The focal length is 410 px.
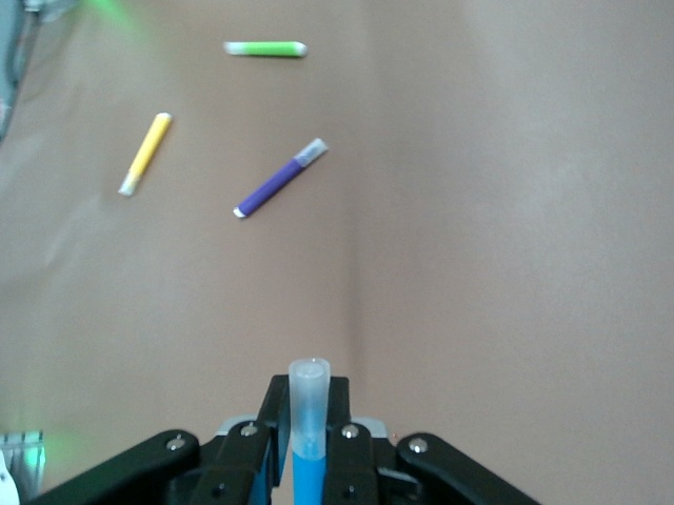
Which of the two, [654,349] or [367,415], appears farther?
[367,415]

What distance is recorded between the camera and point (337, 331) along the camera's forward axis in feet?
1.31

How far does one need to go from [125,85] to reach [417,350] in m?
0.65

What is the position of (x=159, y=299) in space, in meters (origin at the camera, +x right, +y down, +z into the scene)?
(-0.228, 0.057, 0.514)

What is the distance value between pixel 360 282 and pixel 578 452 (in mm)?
221

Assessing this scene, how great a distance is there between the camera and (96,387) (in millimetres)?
523

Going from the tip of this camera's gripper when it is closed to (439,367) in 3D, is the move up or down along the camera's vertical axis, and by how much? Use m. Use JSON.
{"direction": "down", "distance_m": 0.038}

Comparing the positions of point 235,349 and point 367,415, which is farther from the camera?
point 235,349

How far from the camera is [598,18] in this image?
367mm

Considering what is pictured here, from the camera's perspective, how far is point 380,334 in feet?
1.24

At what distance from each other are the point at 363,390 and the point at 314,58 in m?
0.40

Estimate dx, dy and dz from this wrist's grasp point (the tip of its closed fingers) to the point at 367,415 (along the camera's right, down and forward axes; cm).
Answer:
(3.5, 8.5, 20.1)

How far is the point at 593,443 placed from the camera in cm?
29.0

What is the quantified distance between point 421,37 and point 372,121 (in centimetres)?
10.9

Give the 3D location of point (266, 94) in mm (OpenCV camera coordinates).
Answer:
(-94, -208, 527)

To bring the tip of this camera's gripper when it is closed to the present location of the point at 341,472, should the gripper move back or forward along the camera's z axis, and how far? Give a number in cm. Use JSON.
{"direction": "back", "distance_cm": 7.0}

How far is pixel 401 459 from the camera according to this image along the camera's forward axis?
0.352 feet

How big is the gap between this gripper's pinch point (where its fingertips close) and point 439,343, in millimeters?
215

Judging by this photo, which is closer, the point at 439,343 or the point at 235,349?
the point at 439,343

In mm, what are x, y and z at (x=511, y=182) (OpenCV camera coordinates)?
(154, -64, 363)

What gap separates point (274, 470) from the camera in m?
0.13

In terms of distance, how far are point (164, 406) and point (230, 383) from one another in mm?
97

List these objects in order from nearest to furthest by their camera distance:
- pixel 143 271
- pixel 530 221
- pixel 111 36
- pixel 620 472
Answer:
pixel 620 472, pixel 530 221, pixel 143 271, pixel 111 36

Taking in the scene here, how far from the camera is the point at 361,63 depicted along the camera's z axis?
472mm

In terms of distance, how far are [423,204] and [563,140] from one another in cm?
13.2

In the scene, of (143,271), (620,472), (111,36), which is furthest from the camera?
(111,36)

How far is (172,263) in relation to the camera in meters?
0.52
